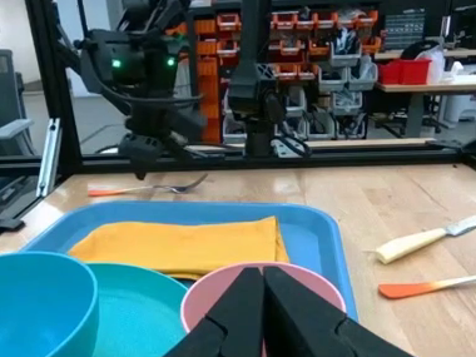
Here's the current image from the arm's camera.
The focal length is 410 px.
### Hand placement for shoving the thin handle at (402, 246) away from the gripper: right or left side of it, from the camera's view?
left

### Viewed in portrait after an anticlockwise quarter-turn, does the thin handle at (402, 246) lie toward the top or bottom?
top

